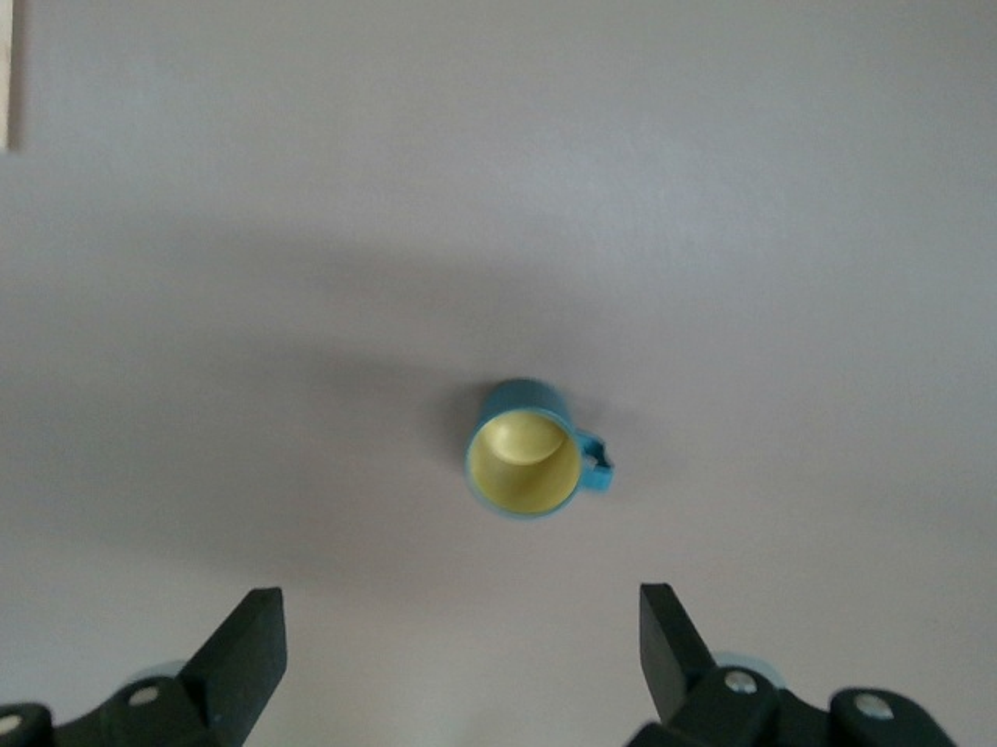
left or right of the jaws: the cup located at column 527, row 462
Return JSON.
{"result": "right"}
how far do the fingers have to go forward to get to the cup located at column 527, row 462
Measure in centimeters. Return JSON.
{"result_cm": 33.5}
